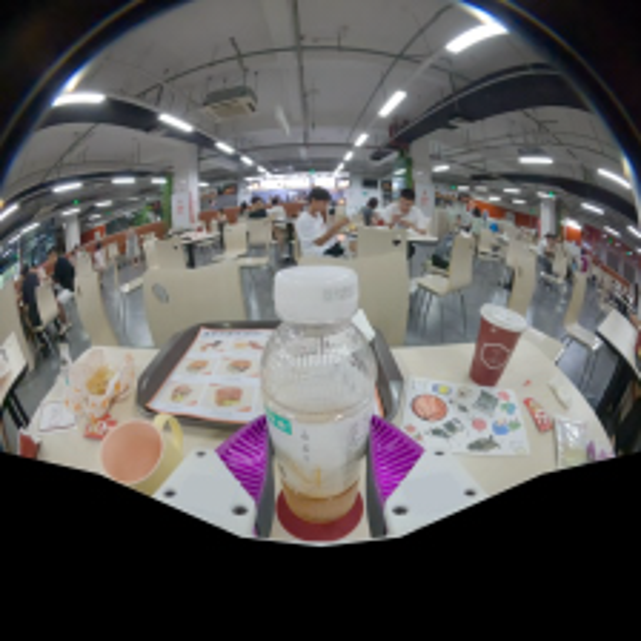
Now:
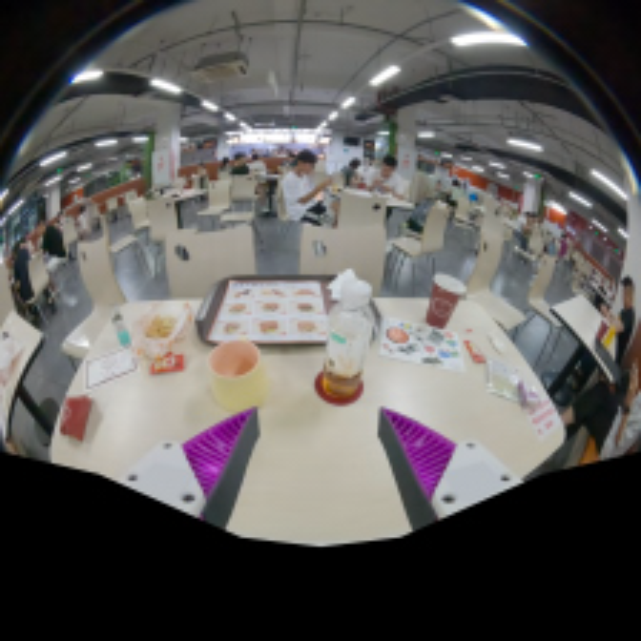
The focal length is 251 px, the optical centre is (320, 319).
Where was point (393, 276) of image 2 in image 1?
[420, 319]
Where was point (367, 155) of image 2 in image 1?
[386, 197]
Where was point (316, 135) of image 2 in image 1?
[334, 179]
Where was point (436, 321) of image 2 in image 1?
[485, 377]
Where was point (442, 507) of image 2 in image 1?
on the gripper
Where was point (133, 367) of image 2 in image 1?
[73, 423]
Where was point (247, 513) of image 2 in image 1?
out of view
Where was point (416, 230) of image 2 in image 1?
[442, 266]
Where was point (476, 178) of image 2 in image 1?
[493, 209]
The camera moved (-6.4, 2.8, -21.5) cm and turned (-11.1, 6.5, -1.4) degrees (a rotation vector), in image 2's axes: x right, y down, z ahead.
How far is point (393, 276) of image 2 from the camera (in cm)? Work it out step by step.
In image 1: (420, 319)
Lens distortion: small
Corrected for the turn = (420, 319) rotated by (11.1, -6.5, 1.4) degrees = (390, 273)
Parallax in x = 390 − 393 = -3 px, too small to triangulate
Depth ≈ 282.9 cm
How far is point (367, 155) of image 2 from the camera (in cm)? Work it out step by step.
In image 1: (386, 197)
Lens distortion: too large to triangulate
Depth ≈ 648.4 cm
